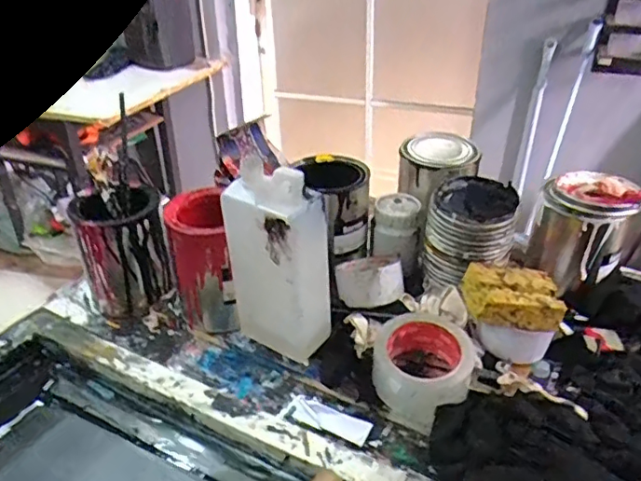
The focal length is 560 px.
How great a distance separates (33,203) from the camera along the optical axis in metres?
2.10

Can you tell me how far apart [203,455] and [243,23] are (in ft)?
6.47

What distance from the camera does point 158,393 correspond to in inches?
22.32

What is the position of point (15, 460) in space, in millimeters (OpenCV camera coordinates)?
(-292, 211, 533)

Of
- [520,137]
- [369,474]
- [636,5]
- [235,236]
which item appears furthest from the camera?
[520,137]

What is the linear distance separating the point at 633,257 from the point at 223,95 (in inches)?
64.64

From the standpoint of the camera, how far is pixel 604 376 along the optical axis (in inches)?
24.22

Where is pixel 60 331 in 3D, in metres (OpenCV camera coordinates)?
(-0.304, 0.106, 0.651)

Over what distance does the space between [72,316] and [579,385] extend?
621 millimetres

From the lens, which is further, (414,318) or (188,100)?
(188,100)

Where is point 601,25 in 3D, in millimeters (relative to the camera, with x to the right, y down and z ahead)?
(795, -608, 1578)

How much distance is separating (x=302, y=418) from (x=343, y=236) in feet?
0.78

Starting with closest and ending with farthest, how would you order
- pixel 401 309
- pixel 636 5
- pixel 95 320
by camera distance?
pixel 401 309
pixel 95 320
pixel 636 5

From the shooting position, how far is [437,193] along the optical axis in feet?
2.26

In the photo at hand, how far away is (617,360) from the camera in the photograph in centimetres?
63.6

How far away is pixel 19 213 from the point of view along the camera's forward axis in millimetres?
2053

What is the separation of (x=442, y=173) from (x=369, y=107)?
1685mm

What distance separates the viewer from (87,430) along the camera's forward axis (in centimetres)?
56.0

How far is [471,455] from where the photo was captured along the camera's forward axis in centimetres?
51.5

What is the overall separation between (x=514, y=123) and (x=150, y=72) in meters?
1.30

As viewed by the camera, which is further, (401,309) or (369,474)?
(401,309)

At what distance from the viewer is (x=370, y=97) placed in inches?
89.41

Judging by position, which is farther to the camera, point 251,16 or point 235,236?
point 251,16
